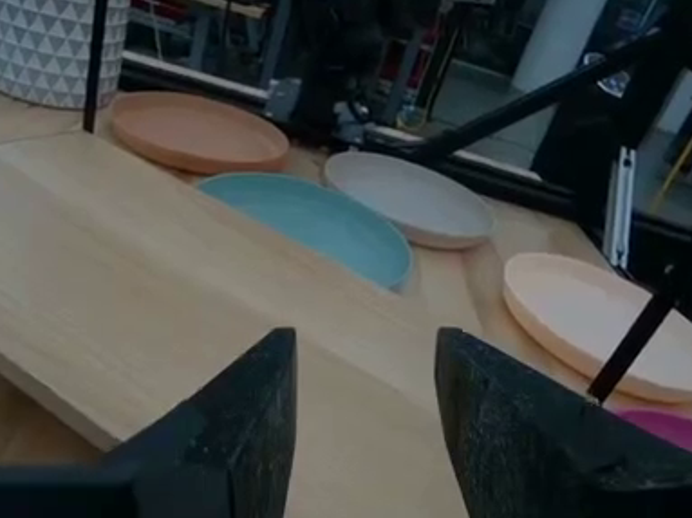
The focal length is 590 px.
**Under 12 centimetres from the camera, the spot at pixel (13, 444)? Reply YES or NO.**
NO

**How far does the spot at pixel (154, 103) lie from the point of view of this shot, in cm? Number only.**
66.9

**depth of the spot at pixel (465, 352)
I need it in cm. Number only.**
9.3

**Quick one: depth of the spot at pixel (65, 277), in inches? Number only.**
11.2

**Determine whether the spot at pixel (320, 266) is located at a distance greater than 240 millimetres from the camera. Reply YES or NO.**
YES

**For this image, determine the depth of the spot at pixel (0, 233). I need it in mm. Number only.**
296

